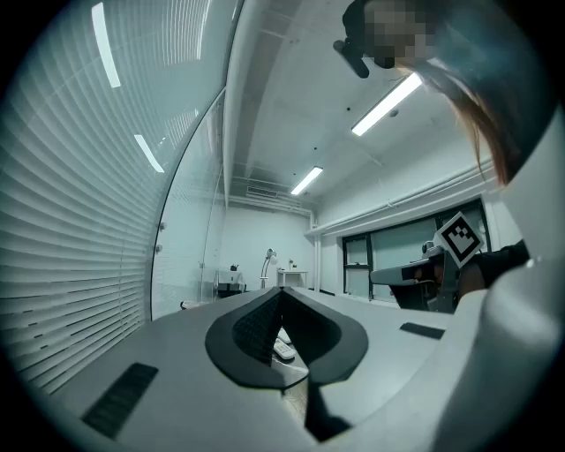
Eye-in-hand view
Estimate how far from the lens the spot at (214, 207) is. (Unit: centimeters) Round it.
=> 176 centimeters
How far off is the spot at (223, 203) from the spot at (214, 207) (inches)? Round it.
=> 47 inches
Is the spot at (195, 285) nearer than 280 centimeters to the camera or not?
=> Yes
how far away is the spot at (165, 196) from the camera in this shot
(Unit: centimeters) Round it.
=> 47 centimeters
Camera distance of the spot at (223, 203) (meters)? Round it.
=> 2.87 meters
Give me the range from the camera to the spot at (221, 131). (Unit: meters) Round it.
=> 1.22 meters
